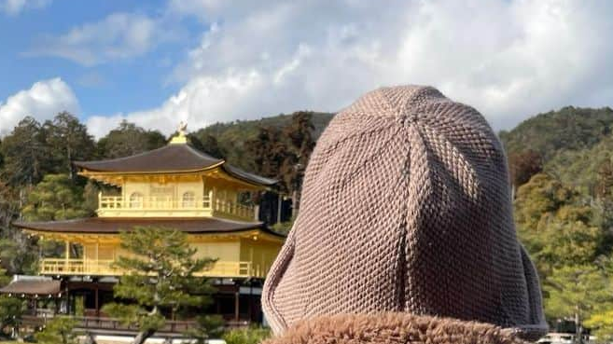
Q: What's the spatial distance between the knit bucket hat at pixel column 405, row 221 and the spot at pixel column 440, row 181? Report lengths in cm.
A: 5.3 centimetres
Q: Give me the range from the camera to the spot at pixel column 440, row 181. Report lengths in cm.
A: It's roughly 124.8 centimetres from the lens.
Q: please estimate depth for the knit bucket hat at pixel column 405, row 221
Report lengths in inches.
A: The camera is 48.7 inches from the knit bucket hat at pixel column 405, row 221.
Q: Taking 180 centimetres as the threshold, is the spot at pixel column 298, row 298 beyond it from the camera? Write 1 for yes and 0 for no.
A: 0
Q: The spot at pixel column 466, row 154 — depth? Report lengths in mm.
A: Looks like 1268 millimetres.
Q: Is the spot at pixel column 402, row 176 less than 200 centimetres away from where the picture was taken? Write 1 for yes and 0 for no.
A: 1
